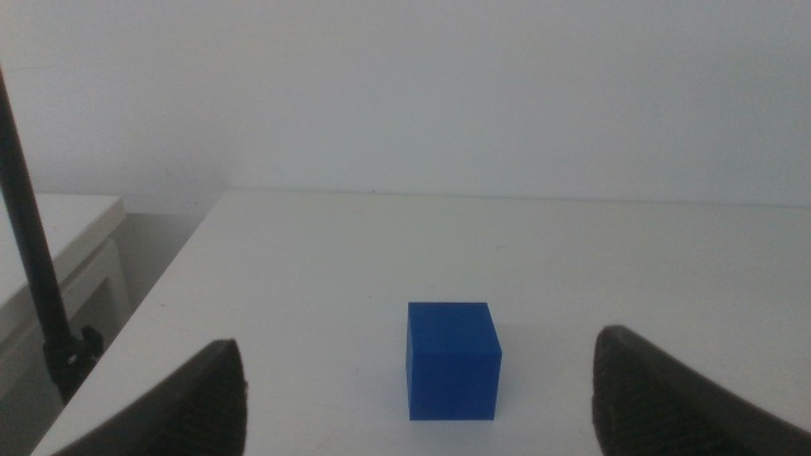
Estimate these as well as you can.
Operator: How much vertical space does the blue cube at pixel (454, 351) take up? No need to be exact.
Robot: 2 in
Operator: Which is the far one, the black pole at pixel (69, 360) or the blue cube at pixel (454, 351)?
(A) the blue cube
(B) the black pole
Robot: (B)
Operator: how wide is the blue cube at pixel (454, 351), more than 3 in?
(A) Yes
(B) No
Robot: (B)
